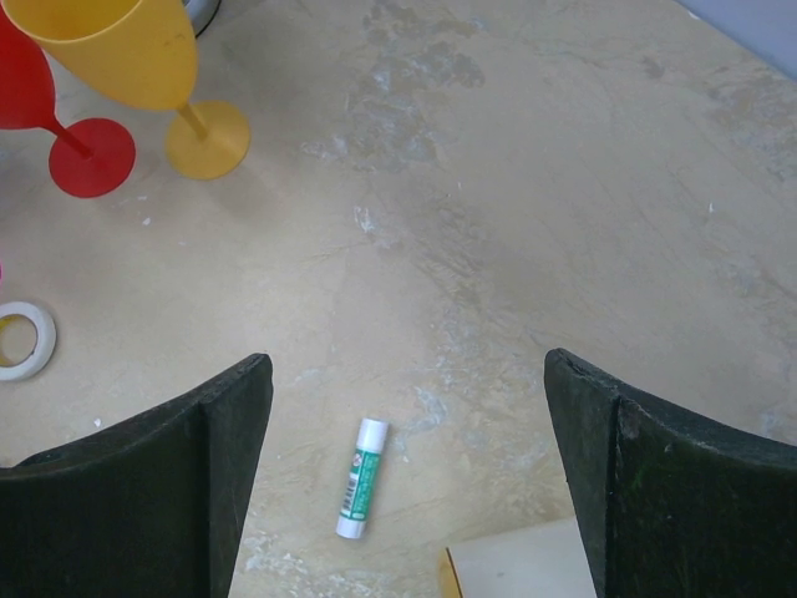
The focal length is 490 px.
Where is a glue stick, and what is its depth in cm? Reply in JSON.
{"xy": [371, 435], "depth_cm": 35.1}
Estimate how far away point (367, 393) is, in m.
0.375
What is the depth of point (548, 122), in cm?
41.8
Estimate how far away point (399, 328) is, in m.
0.384
